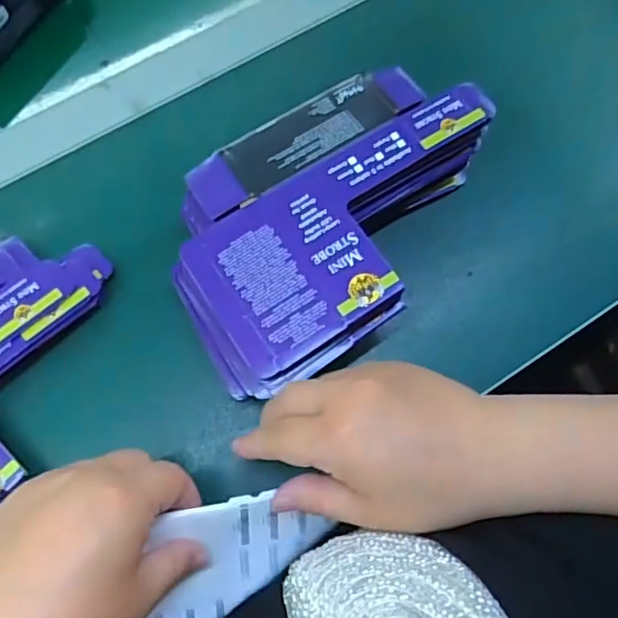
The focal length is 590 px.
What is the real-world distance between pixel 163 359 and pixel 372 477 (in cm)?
19.0

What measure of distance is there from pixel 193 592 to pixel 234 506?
0.05m

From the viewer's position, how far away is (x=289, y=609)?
0.24 m

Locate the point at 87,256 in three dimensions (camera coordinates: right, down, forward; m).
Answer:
(-0.146, -0.035, 0.391)

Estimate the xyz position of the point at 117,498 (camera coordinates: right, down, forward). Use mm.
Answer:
(-82, 81, 253)

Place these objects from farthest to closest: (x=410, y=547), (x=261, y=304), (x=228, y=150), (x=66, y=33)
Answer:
(x=66, y=33) > (x=228, y=150) > (x=261, y=304) > (x=410, y=547)

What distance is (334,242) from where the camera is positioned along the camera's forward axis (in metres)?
0.34

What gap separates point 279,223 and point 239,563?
0.620 ft

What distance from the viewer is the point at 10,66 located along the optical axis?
0.46 m

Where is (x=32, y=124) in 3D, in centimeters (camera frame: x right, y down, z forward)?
(-20.0, -13.4, 42.9)

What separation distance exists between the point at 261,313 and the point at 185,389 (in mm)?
101

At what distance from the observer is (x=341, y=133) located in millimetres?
363

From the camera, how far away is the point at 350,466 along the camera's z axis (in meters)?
0.27

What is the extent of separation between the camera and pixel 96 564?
9.29 inches

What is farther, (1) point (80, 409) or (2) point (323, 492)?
(1) point (80, 409)

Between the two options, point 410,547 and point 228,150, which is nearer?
point 410,547

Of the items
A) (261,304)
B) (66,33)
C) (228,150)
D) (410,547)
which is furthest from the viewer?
(66,33)

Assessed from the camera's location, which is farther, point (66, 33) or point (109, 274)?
point (66, 33)

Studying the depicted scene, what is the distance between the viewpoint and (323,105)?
0.37m

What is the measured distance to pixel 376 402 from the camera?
0.27 metres

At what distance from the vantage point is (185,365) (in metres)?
0.40

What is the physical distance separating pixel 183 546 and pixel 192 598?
41 millimetres

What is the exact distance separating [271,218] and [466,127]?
0.13 meters
